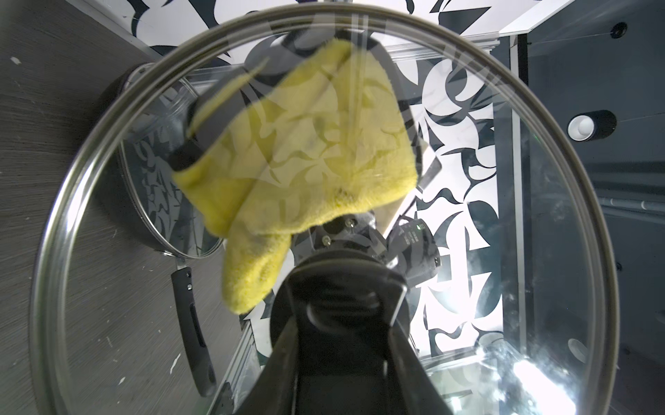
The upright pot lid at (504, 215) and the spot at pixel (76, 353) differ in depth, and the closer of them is the spot at pixel (76, 353).
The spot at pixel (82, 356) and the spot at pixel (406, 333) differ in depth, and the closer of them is the spot at pixel (406, 333).
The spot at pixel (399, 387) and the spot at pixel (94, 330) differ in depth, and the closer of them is the spot at pixel (399, 387).
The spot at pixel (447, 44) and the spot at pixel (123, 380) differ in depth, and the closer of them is the spot at pixel (447, 44).
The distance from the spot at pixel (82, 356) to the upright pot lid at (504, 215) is 41.7 inches.
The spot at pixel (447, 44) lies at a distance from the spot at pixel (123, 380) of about 20.4 inches.
